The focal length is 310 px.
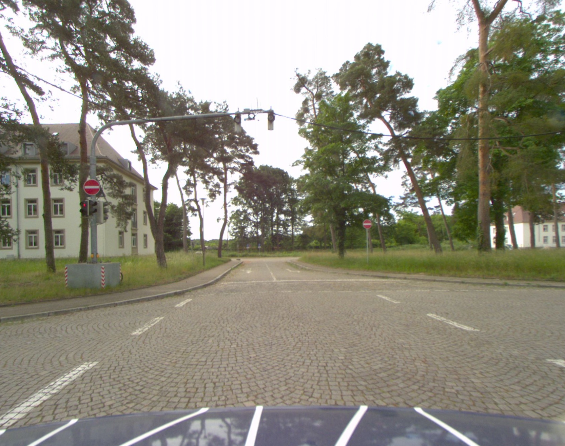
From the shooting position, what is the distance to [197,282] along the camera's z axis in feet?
49.3

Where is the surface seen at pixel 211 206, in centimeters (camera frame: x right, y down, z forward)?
(-1050, -230, 4433)

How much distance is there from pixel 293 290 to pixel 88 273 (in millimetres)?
7742

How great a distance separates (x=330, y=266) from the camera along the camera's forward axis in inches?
960

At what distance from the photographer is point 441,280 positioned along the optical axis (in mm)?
15427

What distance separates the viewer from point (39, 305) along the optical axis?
8665 millimetres

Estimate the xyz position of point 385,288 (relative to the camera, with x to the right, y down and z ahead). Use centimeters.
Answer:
(422, 277, 1298)

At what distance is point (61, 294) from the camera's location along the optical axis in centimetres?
964

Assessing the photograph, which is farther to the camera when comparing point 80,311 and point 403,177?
point 403,177

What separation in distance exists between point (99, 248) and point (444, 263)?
3334cm

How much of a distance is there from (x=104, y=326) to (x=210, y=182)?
131ft

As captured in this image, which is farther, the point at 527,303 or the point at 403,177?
the point at 403,177

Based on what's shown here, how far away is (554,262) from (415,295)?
28.1 feet

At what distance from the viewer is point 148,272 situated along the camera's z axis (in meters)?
16.8

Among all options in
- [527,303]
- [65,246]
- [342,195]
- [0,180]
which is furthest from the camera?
[65,246]

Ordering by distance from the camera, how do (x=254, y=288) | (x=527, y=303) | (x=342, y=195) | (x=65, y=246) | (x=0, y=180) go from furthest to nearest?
(x=65, y=246) > (x=342, y=195) > (x=0, y=180) > (x=254, y=288) > (x=527, y=303)

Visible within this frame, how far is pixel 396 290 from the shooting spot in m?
12.6

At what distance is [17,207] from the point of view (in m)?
32.7

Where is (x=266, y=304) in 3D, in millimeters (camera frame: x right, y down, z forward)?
(-505, 2432, 8969)

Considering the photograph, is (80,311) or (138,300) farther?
(138,300)

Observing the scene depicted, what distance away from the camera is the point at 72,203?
33227mm

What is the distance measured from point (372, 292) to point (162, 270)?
11.7 meters

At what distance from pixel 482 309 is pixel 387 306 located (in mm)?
2378
